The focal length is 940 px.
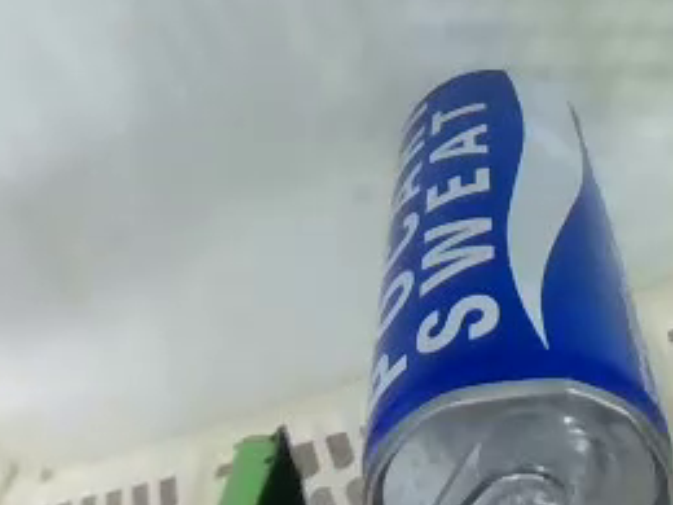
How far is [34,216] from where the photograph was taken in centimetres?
28.7

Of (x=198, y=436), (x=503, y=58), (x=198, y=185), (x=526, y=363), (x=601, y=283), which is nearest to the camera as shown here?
(x=526, y=363)

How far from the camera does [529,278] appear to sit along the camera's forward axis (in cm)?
15.9

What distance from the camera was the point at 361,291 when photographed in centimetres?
28.6

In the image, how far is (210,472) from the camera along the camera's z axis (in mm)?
301

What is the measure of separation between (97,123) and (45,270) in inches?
2.28

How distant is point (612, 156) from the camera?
25.4cm

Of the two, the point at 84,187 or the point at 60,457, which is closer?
the point at 84,187

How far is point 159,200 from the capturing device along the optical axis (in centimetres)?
27.9

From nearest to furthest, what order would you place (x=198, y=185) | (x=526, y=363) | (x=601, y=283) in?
(x=526, y=363)
(x=601, y=283)
(x=198, y=185)

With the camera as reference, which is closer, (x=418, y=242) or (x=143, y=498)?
(x=418, y=242)

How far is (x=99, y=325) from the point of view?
30.6cm

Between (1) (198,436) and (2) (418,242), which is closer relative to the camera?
(2) (418,242)

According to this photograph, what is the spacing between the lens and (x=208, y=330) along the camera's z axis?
30.2cm

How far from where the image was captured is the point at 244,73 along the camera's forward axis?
254 millimetres

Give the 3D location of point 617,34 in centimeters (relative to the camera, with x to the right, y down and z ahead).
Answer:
(7.4, -5.7, 23.5)

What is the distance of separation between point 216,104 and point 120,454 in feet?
0.469

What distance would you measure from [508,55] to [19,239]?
0.164 metres

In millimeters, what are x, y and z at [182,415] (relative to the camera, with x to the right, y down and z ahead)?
(-54, 57, 322)

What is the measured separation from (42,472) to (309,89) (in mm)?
189

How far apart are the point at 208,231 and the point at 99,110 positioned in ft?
0.160

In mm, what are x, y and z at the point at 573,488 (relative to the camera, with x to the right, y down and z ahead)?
(37, 38, 145)

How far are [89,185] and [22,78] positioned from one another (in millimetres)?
38
